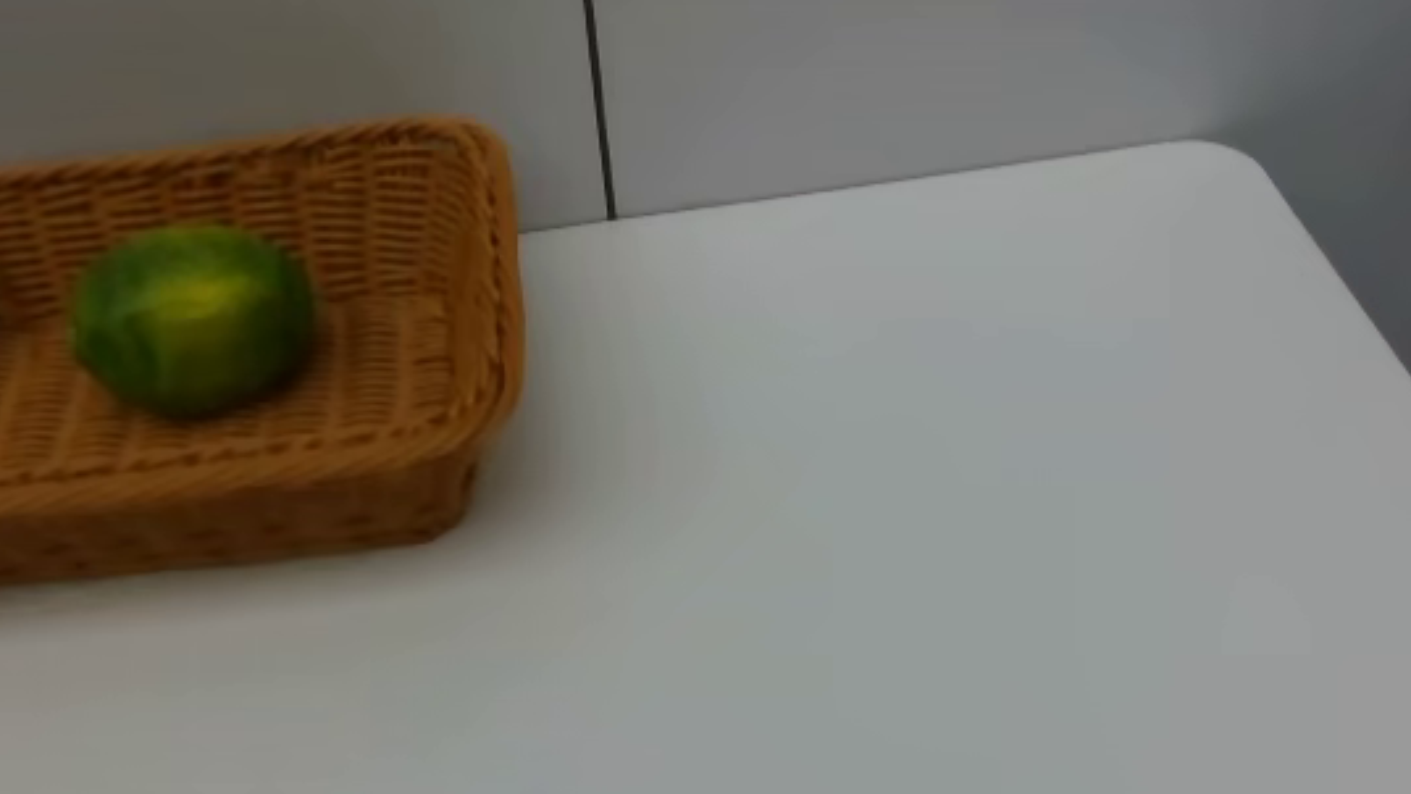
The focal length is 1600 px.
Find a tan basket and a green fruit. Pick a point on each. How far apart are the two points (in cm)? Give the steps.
Tan basket: pixel (9, 474), depth ≈ 49.6 cm
Green fruit: pixel (195, 316), depth ≈ 54.6 cm
Difference in the image plane ≈ 7.2 cm
Depth difference = 54.6 − 49.6 = 5.0 cm
Distance = √(difference in the image plane² + depth difference²) = √(7.2² + 5.0²) = 8.8 cm
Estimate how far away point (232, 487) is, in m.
0.484
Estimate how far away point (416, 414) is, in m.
0.583
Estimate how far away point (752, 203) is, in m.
0.672
